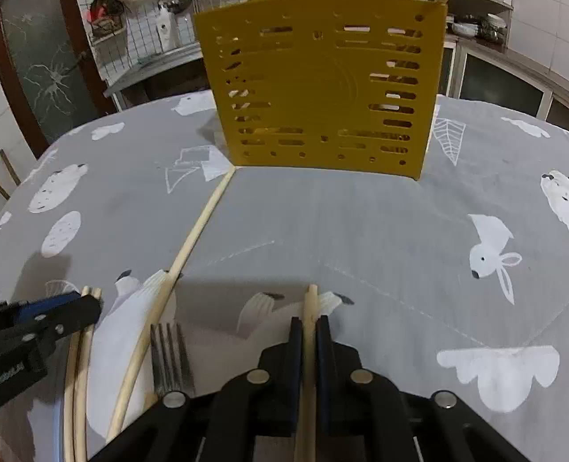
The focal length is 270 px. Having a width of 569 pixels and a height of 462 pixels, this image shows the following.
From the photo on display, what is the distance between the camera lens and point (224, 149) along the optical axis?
0.774 feet

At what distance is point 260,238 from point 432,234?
0.10 metres

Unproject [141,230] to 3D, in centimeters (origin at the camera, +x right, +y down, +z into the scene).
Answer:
(-10.7, -0.2, 18.5)

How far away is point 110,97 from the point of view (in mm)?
1150

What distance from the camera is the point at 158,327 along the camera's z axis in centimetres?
13.1

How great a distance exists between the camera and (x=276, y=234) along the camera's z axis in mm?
163

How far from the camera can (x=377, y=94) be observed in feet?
0.49

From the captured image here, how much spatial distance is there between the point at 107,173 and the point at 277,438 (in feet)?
0.98

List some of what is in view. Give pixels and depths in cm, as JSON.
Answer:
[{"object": "single chopstick", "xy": [309, 299], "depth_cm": 12.9}, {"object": "metal fork", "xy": [170, 352], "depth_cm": 12.2}, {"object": "yellow slotted utensil holder", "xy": [325, 95], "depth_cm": 15.9}, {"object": "loose chopstick", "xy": [194, 237], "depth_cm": 16.9}, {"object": "round table", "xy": [396, 237], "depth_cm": 14.9}]

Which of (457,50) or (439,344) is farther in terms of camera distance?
(457,50)

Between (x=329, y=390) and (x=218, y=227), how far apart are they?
0.424 feet

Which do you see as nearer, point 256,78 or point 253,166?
point 256,78

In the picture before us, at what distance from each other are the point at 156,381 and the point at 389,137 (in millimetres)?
205

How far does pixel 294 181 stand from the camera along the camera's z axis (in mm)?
195

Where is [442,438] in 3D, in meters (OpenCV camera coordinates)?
(0.038, 0.051, 0.044)

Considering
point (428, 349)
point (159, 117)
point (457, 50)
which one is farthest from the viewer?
point (457, 50)

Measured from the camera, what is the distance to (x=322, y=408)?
0.216 feet

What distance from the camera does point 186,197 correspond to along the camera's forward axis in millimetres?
200
